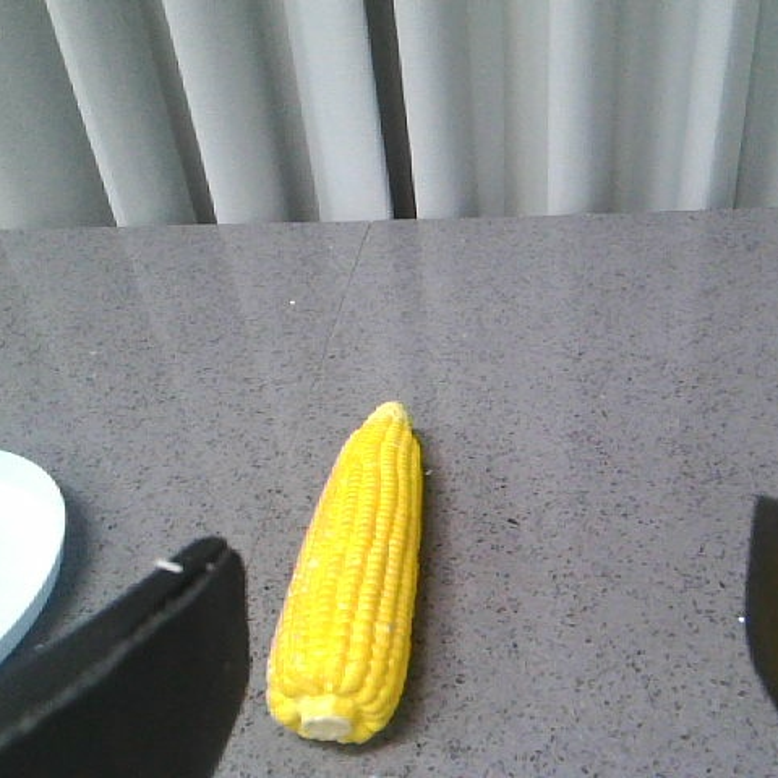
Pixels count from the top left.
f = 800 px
(1) Ignore everything else; how wide is the corn located at (357, 569)?
Solution: It measures about 2.0 inches.
(2) Compute the depth of the corn located at (357, 569) in camera coordinates.
Solution: About 12.2 inches.
